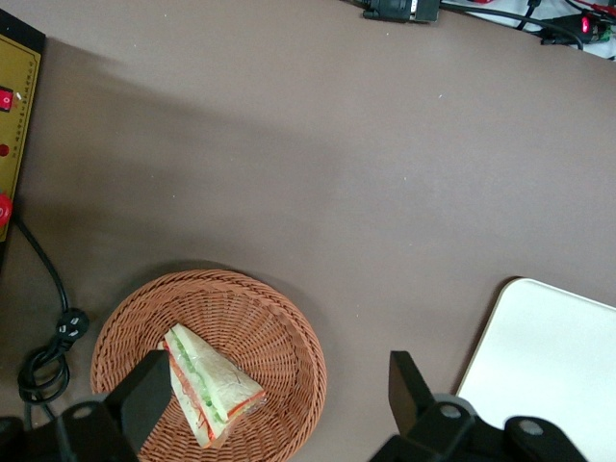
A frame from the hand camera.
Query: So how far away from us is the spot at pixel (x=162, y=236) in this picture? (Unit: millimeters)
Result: 490mm
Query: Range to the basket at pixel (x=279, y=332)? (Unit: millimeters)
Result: 506mm
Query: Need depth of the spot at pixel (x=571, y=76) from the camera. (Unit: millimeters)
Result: 481mm
